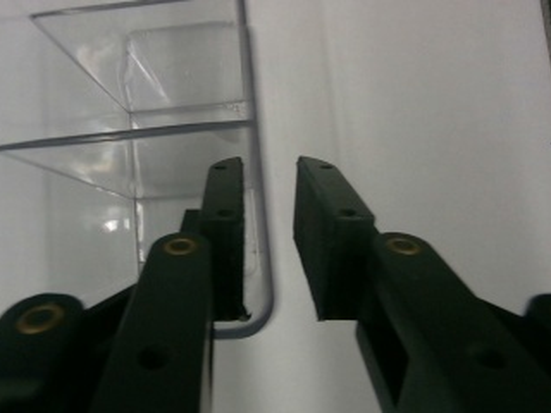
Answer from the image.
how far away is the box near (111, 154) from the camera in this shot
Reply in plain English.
That's 17.8 cm.
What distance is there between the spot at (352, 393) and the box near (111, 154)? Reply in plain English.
It comes to 16.1 cm.
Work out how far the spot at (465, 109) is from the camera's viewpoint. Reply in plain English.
The camera is 18.8 cm from the spot at (465, 109).
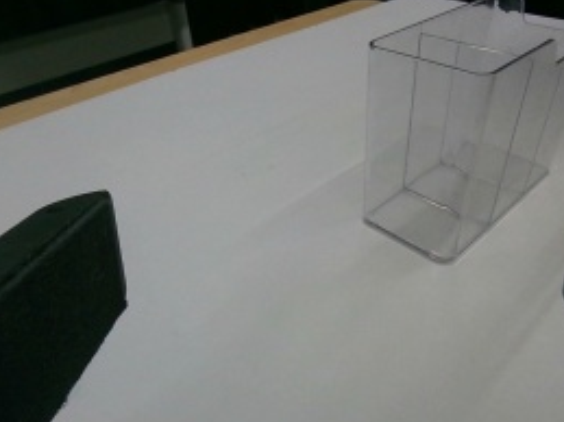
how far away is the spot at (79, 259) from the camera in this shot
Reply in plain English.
That's 8.1 cm.
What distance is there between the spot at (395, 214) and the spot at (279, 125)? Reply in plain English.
It comes to 16.1 cm.
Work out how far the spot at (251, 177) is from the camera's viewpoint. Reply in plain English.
The camera is 32.7 cm from the spot at (251, 177).
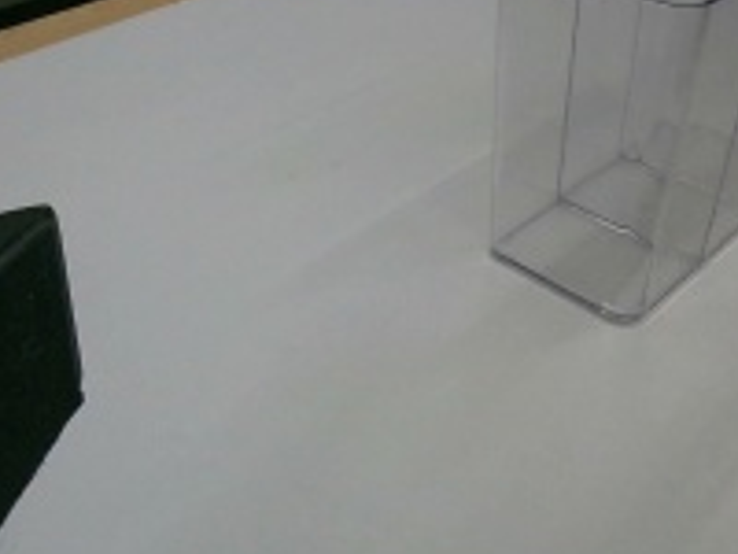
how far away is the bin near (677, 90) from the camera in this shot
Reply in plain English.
That's 20.1 cm.
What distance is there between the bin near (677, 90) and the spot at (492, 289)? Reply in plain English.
It comes to 9.3 cm.
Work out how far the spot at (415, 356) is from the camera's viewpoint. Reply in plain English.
The camera is 24.6 cm from the spot at (415, 356).
